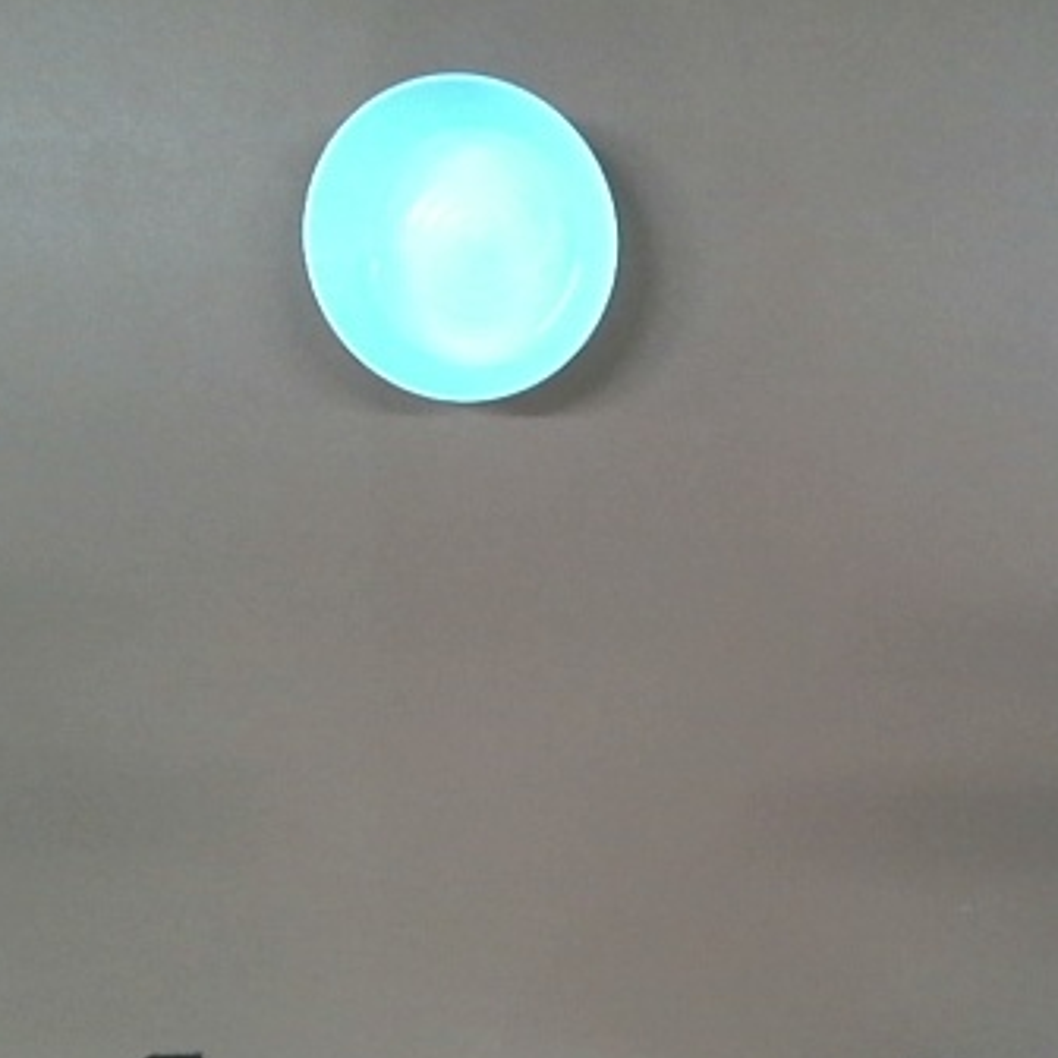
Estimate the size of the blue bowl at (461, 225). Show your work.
True size ~ 12.1 cm
Edges: (345, 123), (574, 352)
Size in pixels = sqrt((574 - 345)**2 + (352 - 123)**2) = 324 px
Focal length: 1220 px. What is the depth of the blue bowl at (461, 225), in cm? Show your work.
Distance = focal length * true size / size in pixels = 1220 * 12.1 / 324 = 45.6 cm
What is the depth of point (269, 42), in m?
0.49
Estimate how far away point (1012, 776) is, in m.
0.56
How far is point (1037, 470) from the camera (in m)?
0.52
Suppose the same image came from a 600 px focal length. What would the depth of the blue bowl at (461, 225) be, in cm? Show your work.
Distance = focal length * true size / size in pixels = 600 * 12.1 / 324 = 22.4 cm
